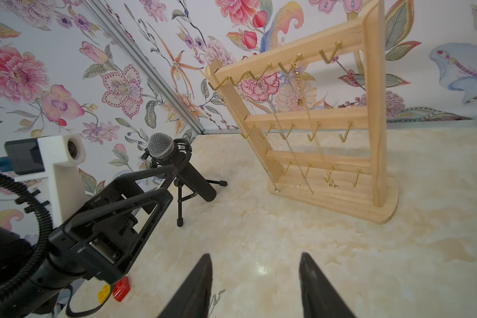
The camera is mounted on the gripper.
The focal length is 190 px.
Q1. what sideways move puts the gripper in line with the stand at column 375, row 115 in inches? Tell me briefly.
A1. Maybe 5.0 in to the right.

Q2. how far is the stand at column 375, row 115 in front of gripper along the direction its pointing
Give it in inches. Tell me briefly.
A2. The stand at column 375, row 115 is 5.3 in ahead.

